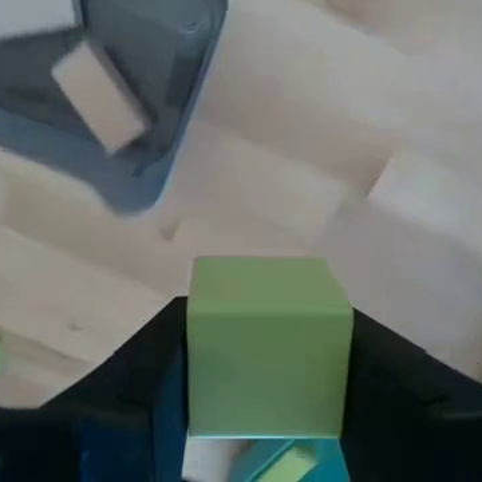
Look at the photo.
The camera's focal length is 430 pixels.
larger camera distance the green cube @ 268,305 or the pale tan block @ 87,75: the pale tan block
the pale tan block @ 87,75 overall length: 6.3 cm
direct distance the green cube @ 268,305–the pale tan block @ 87,75: 23.2 cm
grip width for the pale tan block @ 87,75: 3.4 cm
